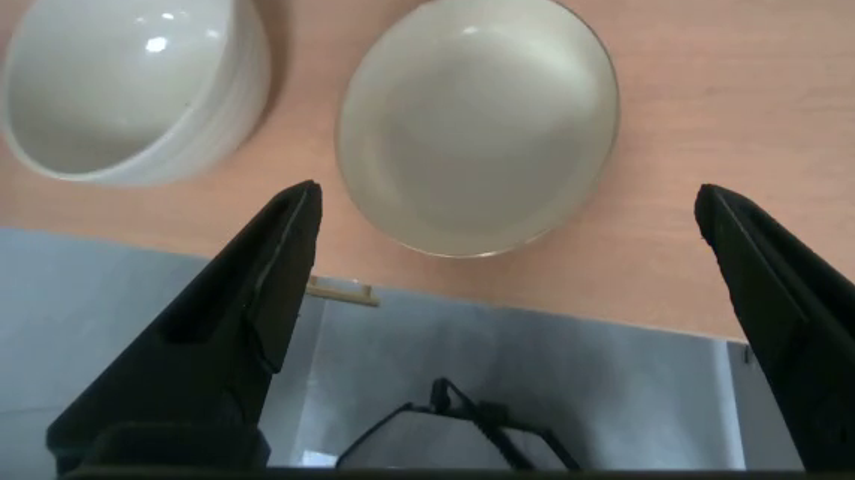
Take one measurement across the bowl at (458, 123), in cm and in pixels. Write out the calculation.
Actual span ≈ 14.8 cm
Endpoints: (338, 123), (618, 123)
Apparent span = 618 - 338 = 280 px
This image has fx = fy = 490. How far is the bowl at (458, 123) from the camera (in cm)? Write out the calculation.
Distance from the camera = focal length × actual span / apparent span = 490 × 14.8 / 280 = 25.9 cm
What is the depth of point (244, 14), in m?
0.248
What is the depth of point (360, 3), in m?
0.315
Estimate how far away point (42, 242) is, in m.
0.545
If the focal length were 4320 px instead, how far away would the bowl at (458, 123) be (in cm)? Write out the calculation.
Distance from the camera = focal length × actual span / apparent span = 4320 × 14.8 / 280 = 228.3 cm
